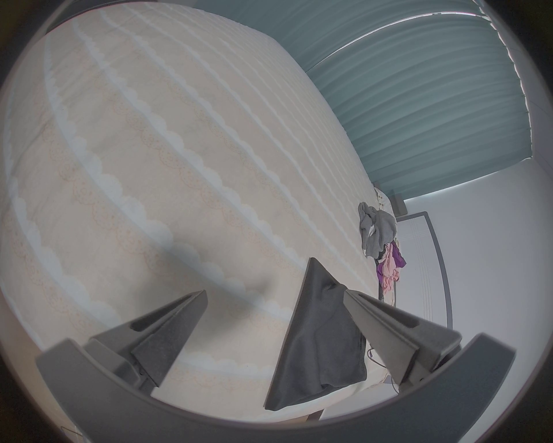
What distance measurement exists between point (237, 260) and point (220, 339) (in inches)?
3.08

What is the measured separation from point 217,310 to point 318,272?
162 mm

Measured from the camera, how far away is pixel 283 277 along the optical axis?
0.604 feet

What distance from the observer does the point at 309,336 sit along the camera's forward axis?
171 millimetres

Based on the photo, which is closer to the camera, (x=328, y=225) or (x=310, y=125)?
(x=328, y=225)

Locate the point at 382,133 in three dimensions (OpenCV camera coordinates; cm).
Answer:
(100.4, -82.8, 108.9)

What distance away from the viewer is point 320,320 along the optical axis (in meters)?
0.196

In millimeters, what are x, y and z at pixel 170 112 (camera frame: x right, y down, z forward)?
(-117, -122, 120)

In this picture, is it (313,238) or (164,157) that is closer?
(164,157)

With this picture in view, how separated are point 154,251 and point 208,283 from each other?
0.052 metres

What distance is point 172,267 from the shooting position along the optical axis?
0.336 feet

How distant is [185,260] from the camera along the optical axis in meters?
0.112

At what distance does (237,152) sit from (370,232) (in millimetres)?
505

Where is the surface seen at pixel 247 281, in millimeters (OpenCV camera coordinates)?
(-30, 62, 147)

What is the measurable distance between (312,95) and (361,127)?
0.883 metres

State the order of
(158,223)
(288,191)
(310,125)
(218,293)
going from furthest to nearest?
(310,125), (288,191), (218,293), (158,223)

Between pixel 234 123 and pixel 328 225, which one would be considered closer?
pixel 234 123

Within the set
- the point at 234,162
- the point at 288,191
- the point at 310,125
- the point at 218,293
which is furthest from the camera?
the point at 310,125

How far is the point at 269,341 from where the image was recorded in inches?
5.59

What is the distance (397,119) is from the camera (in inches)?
36.57

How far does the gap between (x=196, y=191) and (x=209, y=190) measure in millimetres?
14

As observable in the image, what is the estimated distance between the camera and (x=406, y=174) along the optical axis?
4.066ft

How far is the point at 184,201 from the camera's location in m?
0.122
